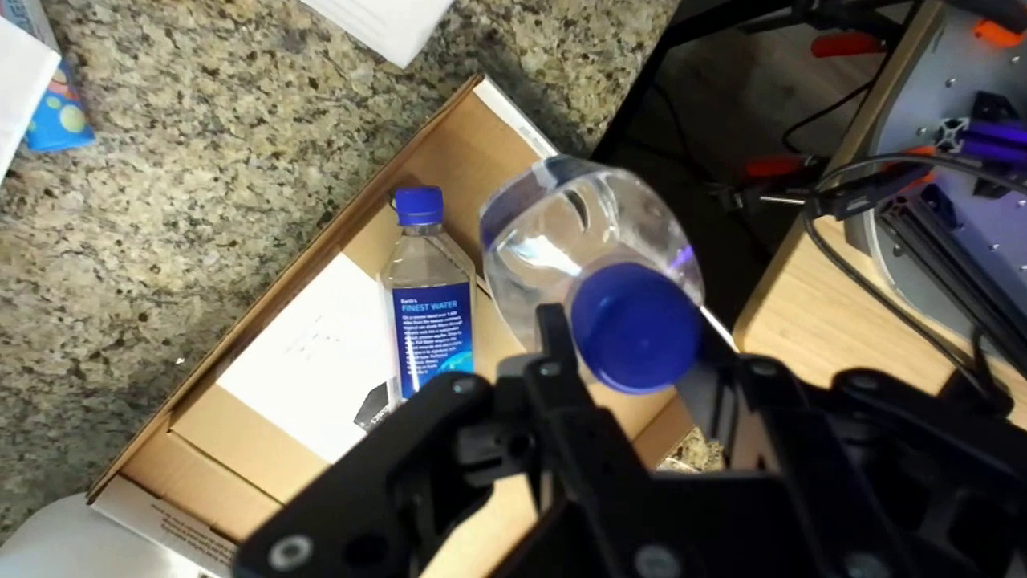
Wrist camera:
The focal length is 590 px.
### Which side of the box @ (212,466) would you tap to send it away from the middle of the picture, right or left?
right

### Were the box @ (212,466) exchanged with an item placed at the very middle of the picture, in which direction, left or right, would the box @ (212,466) be carried?
right

